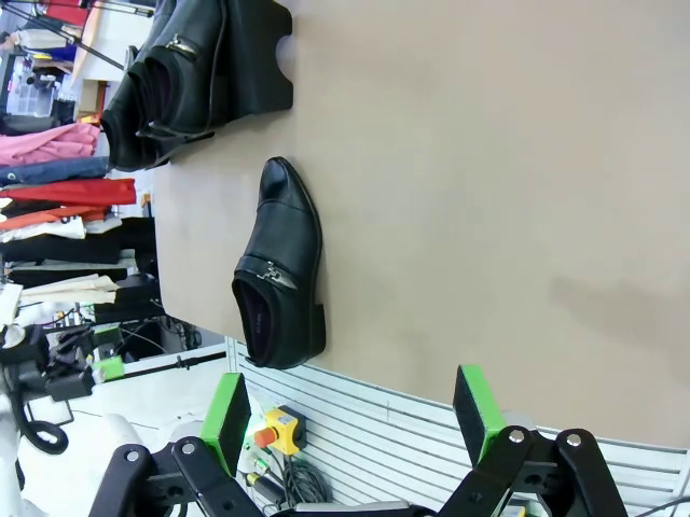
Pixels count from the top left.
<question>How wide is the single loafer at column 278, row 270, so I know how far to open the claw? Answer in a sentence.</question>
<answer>The estimated width of the single loafer at column 278, row 270 is 104 millimetres.</answer>
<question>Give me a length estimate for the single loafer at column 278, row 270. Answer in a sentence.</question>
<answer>The length of the single loafer at column 278, row 270 is about 274 millimetres.</answer>
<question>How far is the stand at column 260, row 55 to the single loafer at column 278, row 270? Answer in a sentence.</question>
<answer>From the stand at column 260, row 55 to the single loafer at column 278, row 270 it is 288 millimetres.</answer>
